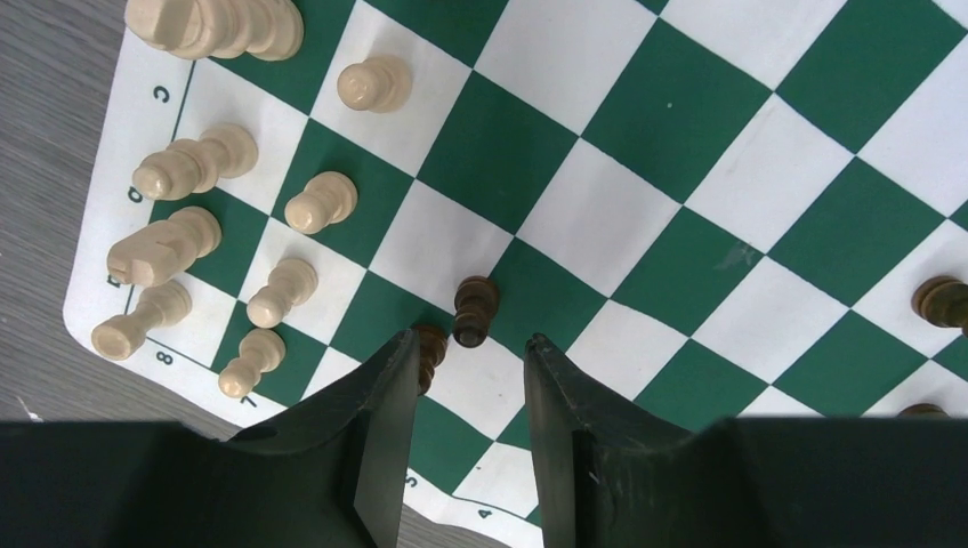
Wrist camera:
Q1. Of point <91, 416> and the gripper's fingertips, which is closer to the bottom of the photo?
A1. Point <91, 416>

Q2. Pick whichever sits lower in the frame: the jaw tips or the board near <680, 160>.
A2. The jaw tips

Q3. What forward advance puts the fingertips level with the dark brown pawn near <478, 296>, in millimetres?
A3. 17

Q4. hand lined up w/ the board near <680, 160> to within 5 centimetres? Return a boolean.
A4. False

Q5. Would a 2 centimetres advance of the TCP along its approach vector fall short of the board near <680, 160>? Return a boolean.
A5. True

